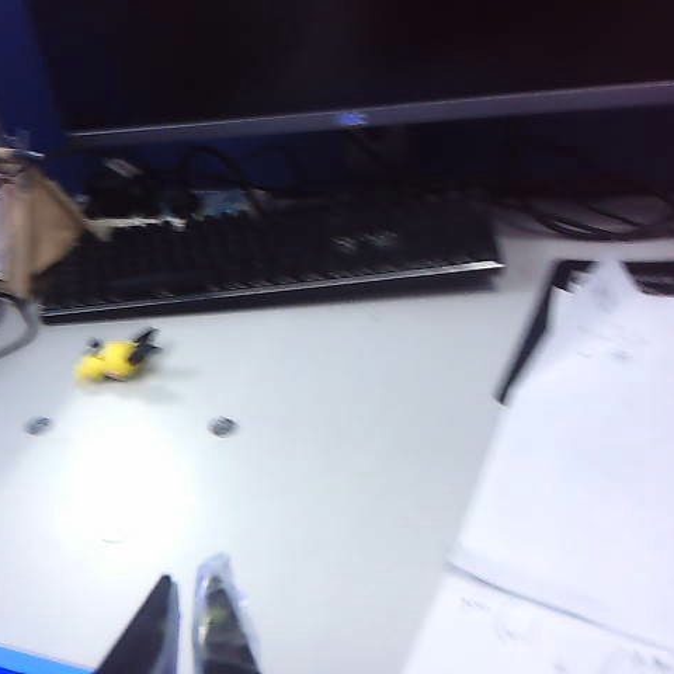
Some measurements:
For the fingertips to be even with the doll near column 117, row 360, the arm must advance 366 millimeters.
The sideways correction needed to align the end effector with the doll near column 117, row 360 is 105 millimeters left.
